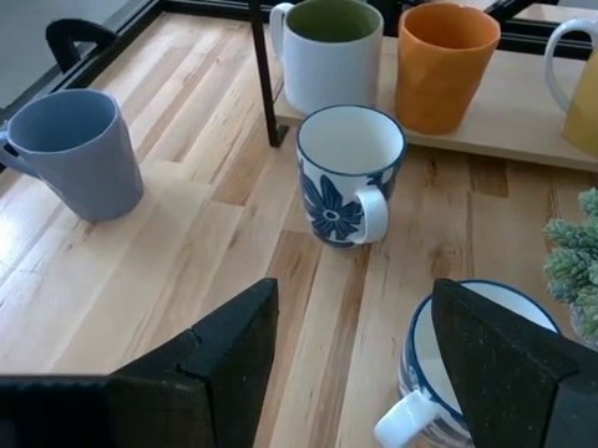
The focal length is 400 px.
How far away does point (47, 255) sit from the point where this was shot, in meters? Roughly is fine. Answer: Approximately 0.39 m.
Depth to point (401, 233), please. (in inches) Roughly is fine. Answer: About 15 in.
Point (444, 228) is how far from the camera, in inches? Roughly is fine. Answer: It's 15 in away.
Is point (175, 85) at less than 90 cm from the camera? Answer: Yes
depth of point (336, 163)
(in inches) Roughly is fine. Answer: About 14 in from the camera.
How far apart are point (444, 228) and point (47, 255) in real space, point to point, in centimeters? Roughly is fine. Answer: Approximately 38 cm.
